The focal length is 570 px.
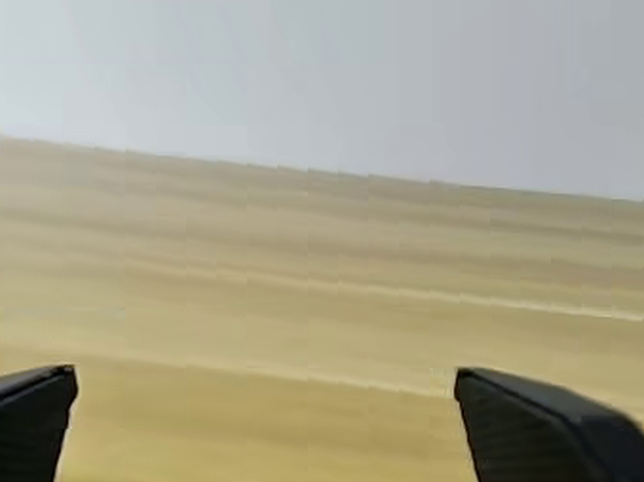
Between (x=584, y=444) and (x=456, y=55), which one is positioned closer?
(x=584, y=444)

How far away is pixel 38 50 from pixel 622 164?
0.562 metres

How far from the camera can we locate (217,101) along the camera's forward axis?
56.8 cm

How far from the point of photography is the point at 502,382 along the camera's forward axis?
0.286 ft

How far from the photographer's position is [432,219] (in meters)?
0.497

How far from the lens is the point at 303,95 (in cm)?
56.8

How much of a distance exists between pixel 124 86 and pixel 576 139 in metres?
0.432

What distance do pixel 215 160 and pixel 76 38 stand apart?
0.169m

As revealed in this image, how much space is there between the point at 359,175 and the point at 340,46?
12.0cm

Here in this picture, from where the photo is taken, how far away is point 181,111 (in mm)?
569

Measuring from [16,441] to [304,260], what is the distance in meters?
0.299

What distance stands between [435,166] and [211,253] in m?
0.305

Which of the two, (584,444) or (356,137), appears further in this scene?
(356,137)

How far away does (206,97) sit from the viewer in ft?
1.855

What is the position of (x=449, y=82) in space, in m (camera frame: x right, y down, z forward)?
(0.115, -0.144, 0.570)

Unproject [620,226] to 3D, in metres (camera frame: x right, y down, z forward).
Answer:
(0.253, -0.010, 0.533)

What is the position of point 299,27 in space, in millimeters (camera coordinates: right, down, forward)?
(-23, -192, 550)

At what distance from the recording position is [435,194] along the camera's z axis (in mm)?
561

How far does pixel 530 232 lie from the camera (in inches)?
19.34

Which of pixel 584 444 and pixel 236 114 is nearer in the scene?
pixel 584 444

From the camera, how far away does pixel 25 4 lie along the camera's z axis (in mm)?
530
